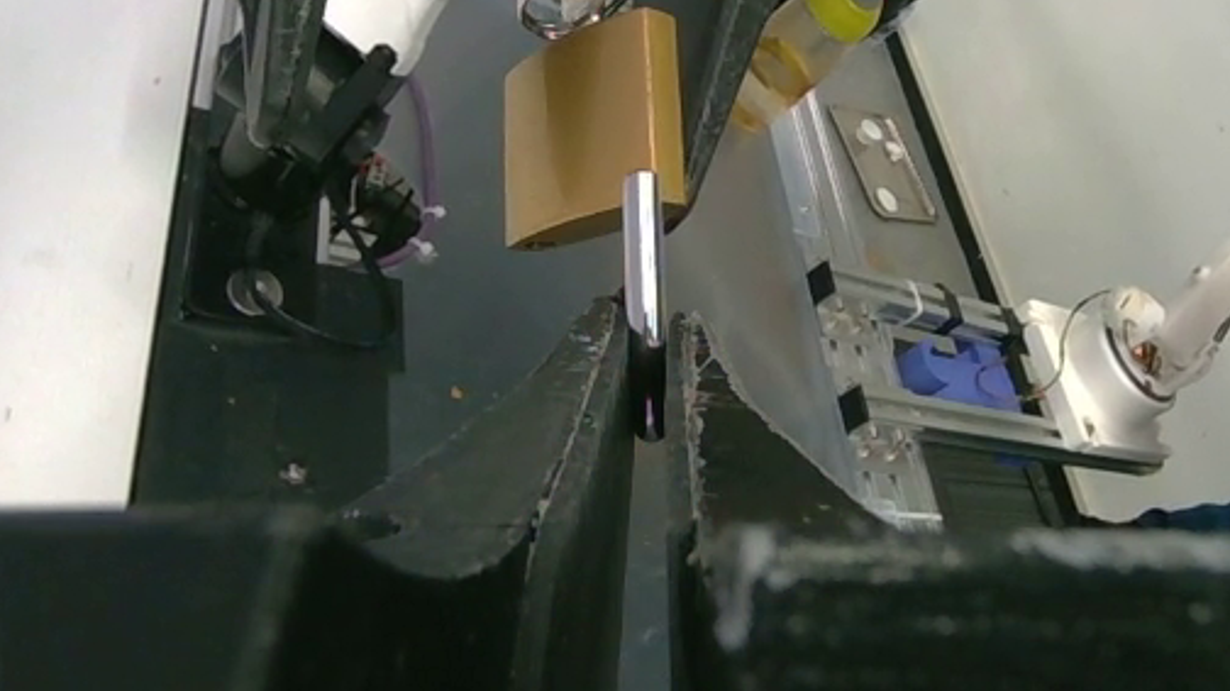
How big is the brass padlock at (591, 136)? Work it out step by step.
True span ≈ 3.4 cm
Edge pixels: (585, 28), (597, 236)
Span in the image = √((597 - 585)² + (236 - 28)²) = 208 px
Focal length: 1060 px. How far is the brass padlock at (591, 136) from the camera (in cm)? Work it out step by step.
Depth = focal length · true span / span in the image = 1060 · 3.4 / 208 = 17.3 cm
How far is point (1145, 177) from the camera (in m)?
2.349
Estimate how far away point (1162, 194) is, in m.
2.305
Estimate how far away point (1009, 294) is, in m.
2.586
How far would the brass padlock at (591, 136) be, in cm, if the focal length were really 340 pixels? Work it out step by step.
Depth = focal length · true span / span in the image = 340 · 3.4 / 208 = 5.6 cm
